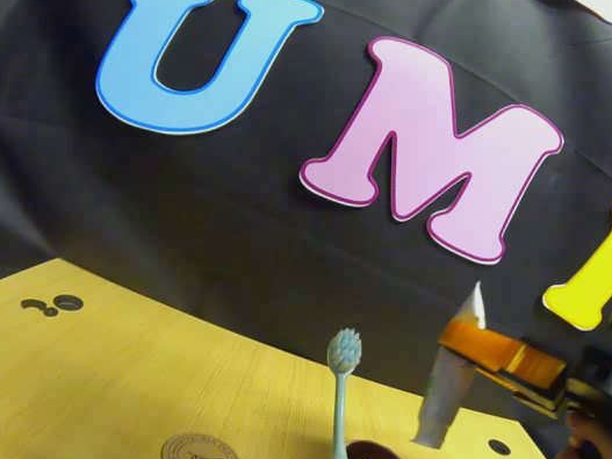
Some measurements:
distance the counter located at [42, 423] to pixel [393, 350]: 58.7 centimetres
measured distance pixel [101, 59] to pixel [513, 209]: 74.2 centimetres
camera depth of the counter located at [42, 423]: 28.1 centimetres
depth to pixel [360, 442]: 32.7 centimetres
